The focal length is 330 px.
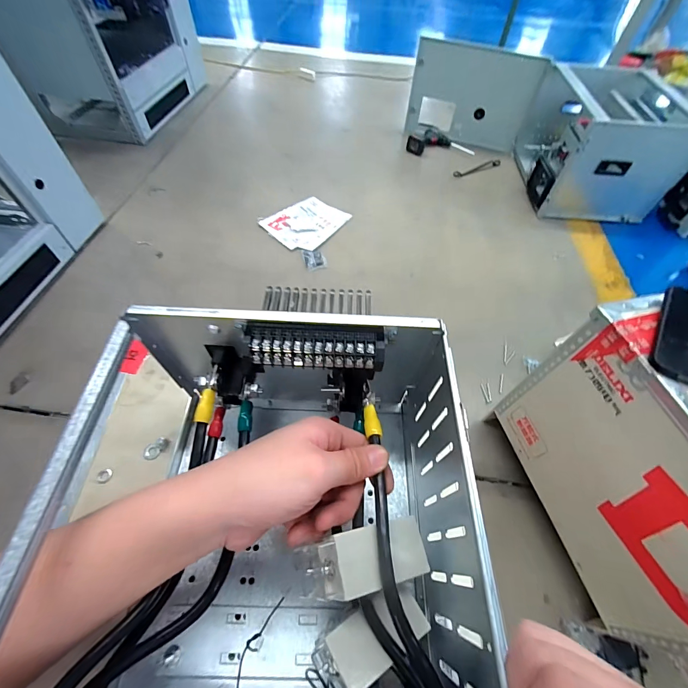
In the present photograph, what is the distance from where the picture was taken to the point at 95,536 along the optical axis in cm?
19.4

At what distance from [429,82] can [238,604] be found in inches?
83.37

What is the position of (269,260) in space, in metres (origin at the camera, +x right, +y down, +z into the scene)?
(-0.272, -0.303, 1.205)

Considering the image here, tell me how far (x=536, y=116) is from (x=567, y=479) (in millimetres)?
1676

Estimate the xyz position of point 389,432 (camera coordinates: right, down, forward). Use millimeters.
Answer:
(52, 101, 377)

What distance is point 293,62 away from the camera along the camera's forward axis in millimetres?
2216

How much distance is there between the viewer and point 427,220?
1.386 m

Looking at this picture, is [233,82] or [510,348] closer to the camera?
[510,348]

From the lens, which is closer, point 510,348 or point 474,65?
point 510,348

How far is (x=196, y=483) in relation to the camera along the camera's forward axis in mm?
206

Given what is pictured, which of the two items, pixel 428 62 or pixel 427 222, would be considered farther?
pixel 428 62

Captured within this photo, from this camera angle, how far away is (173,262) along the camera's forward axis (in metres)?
1.198

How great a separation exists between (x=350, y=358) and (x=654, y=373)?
0.447m

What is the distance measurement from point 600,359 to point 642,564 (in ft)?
1.033

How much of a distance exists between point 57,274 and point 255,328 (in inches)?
47.67

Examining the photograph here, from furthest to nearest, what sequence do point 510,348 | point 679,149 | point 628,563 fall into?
point 679,149
point 510,348
point 628,563

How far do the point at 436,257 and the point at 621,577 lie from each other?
94.3 cm

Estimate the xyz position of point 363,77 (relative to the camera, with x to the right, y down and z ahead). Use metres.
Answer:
(0.125, -1.681, 2.096)

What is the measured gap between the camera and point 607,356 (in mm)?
500

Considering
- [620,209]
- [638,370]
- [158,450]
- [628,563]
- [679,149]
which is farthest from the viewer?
[620,209]

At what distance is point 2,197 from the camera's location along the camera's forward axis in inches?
48.74

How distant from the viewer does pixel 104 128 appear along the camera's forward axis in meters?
1.507

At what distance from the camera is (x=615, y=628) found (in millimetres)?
567
